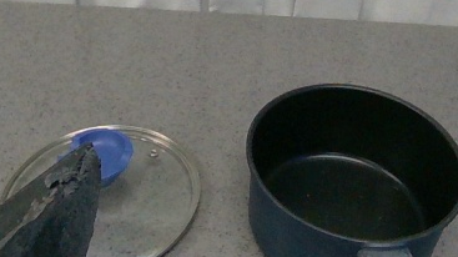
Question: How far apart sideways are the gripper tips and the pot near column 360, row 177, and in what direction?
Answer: Around 3.4 in right.

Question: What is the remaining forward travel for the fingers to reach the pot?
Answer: 10.8 in or so.

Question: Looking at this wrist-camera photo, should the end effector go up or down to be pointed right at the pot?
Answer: Move down in the image.

